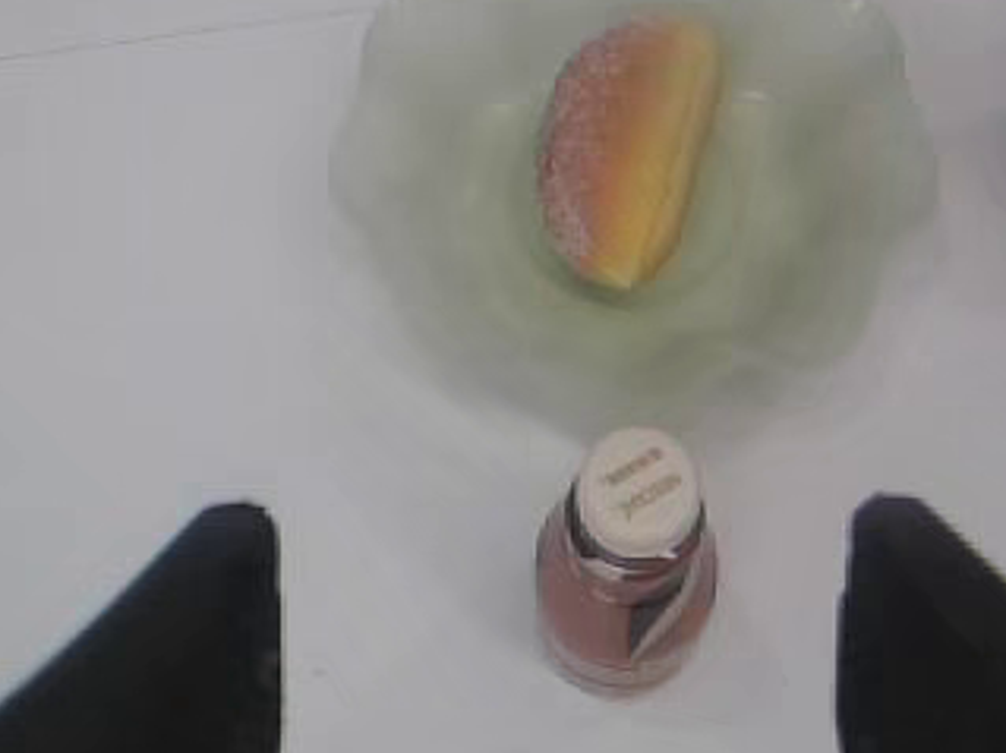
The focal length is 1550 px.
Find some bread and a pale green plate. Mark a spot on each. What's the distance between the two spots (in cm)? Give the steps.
Bread: at (638, 89), depth ≈ 56.7 cm
Pale green plate: at (821, 168), depth ≈ 59.9 cm
Gap in the image plane ≈ 7.8 cm
Depth gap = 59.9 - 56.7 = 3.2 cm
Total distance = sqrt(gap in the image plane^2 + depth gap^2) = sqrt(7.8^2 + 3.2^2) = 8.4 cm
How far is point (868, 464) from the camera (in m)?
0.565
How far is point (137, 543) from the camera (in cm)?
55.7
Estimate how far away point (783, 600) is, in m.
0.543
